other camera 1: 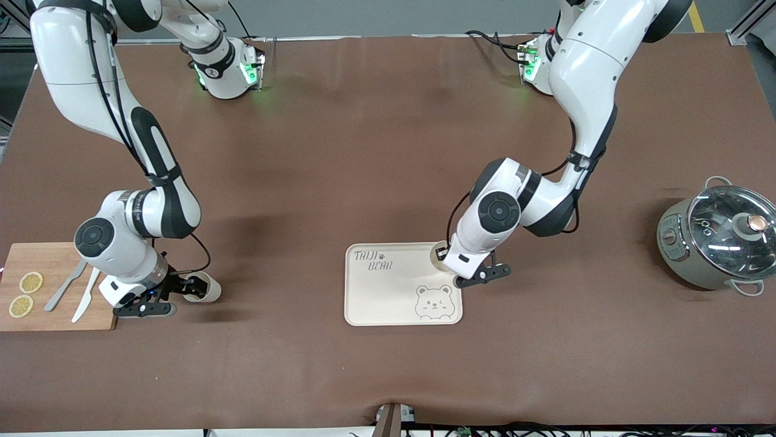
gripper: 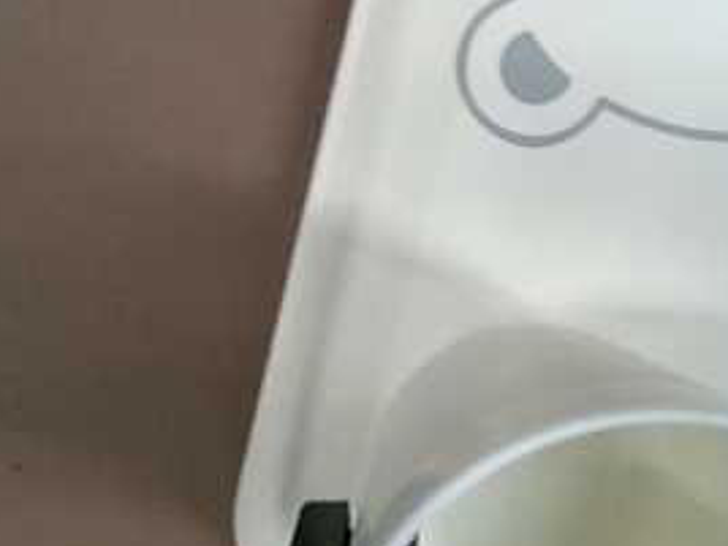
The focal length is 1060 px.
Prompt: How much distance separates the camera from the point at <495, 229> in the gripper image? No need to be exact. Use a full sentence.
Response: From the lens, the point at <495, 229> in the gripper image is about 221 mm away.

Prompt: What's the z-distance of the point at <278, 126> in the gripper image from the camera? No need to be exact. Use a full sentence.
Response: The camera sees the point at <278, 126> in the gripper image at a depth of 218 mm.

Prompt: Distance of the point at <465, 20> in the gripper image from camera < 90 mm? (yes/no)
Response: no

